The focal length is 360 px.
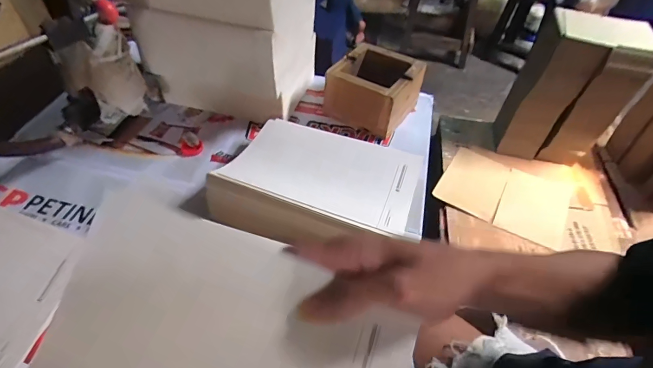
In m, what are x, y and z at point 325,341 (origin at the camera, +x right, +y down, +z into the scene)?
(-0.001, 0.104, 0.238)

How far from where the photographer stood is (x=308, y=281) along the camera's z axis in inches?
9.51

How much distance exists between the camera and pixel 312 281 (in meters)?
0.242

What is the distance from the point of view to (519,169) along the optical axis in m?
1.428

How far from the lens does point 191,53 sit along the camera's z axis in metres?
0.517

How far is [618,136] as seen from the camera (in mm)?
1528

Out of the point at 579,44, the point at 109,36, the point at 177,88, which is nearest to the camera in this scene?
the point at 109,36

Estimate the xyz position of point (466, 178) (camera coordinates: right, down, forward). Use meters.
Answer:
(0.527, -0.021, 1.377)

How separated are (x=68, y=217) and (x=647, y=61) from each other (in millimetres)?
1483

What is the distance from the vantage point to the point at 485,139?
1.639 meters

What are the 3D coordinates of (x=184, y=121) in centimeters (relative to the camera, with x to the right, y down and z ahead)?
(-23.2, -10.1, 59.0)

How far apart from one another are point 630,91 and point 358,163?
1159 millimetres

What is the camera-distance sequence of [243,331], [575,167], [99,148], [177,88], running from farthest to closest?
1. [575,167]
2. [177,88]
3. [99,148]
4. [243,331]

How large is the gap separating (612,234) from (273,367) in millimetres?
1470

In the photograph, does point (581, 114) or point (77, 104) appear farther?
point (581, 114)

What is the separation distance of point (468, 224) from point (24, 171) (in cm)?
120.1

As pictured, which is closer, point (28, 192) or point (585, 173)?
point (28, 192)

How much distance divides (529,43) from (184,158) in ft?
8.716

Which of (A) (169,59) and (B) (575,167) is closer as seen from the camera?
(A) (169,59)

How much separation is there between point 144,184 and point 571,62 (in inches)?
49.94

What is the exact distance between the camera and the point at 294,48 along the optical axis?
2.180ft

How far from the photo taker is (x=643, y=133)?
139.1 cm

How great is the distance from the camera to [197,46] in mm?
503
